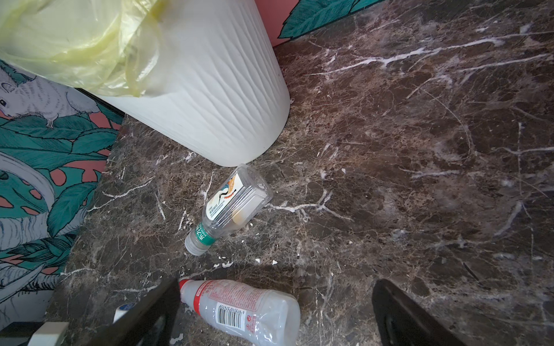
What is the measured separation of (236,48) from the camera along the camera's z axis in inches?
8.88

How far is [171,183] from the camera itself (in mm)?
453

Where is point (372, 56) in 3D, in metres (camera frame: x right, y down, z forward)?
(0.170, -0.199, 0.336)

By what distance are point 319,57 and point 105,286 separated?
25.59 inches

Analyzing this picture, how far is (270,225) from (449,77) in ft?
1.06

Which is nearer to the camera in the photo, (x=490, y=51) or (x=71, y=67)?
(x=71, y=67)

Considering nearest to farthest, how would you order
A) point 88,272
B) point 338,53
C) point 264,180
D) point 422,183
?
point 422,183 < point 264,180 < point 338,53 < point 88,272

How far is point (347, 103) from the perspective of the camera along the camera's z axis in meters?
0.33

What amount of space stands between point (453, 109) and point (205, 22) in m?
0.31

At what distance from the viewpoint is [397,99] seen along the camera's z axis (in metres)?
0.29

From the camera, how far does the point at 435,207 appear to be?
226 millimetres

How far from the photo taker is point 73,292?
47.0 centimetres

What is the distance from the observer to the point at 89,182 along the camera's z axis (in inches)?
25.14

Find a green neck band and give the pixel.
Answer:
(205, 235)

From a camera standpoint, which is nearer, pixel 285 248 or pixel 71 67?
pixel 71 67

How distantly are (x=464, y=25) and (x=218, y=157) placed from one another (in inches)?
16.77

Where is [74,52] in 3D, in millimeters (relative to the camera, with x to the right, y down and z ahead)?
(-163, -97, 158)

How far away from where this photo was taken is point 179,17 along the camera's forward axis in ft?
0.56
